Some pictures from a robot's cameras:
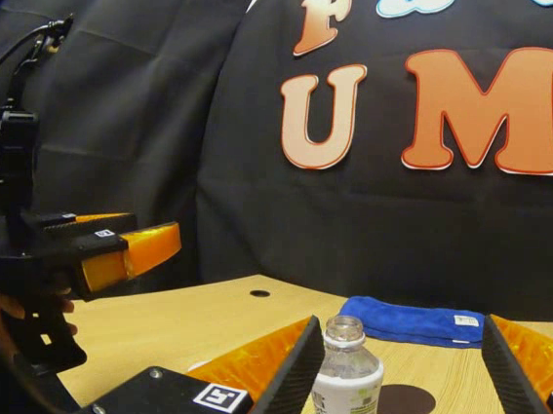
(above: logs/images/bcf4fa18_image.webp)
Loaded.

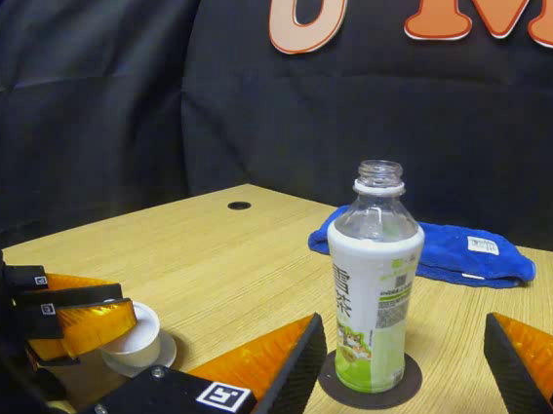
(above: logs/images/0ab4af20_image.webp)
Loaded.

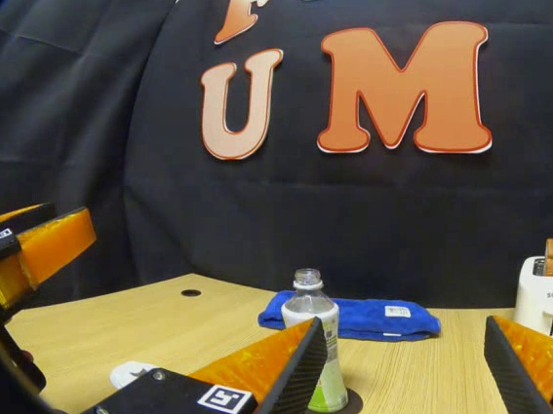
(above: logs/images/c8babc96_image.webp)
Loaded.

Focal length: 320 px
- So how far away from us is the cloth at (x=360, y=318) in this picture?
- 58.8 centimetres
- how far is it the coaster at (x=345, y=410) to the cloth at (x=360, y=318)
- 27.0 centimetres
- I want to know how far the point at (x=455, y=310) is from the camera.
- 60.5 centimetres
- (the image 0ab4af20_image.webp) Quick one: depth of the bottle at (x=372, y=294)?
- 17.9 centimetres
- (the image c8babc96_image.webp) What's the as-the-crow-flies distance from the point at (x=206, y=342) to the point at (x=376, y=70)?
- 76.4 centimetres
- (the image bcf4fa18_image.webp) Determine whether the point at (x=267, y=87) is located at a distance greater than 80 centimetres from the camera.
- Yes
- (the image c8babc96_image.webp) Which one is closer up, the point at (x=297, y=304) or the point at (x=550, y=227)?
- The point at (x=297, y=304)
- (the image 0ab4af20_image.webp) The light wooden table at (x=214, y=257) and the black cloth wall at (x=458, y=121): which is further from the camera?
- The light wooden table
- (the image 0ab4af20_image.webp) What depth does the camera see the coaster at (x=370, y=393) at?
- 23.5 centimetres
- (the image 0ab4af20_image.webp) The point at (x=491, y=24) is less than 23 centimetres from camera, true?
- No
